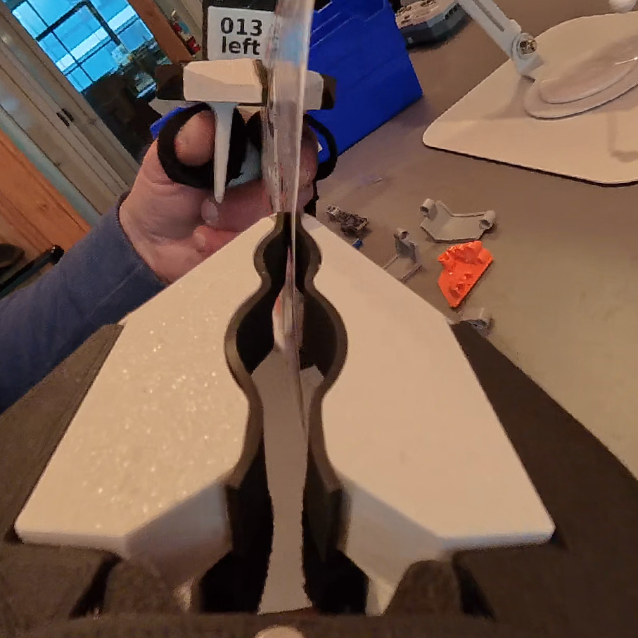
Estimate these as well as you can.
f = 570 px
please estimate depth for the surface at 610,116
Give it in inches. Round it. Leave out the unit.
13
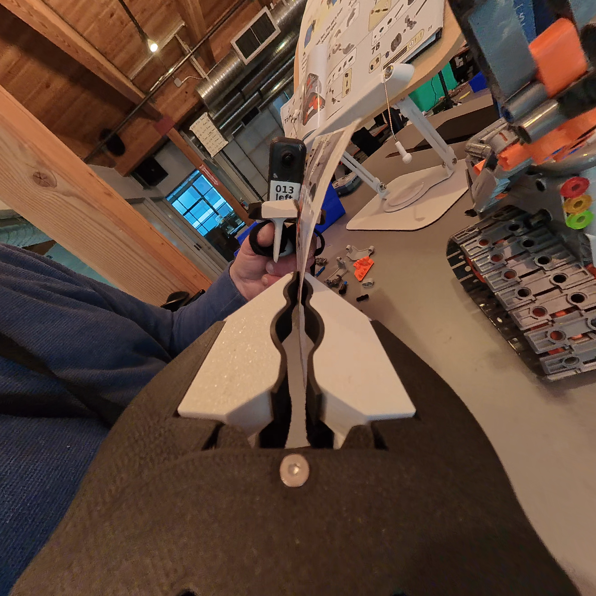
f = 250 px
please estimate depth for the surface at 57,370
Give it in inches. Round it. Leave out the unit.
10
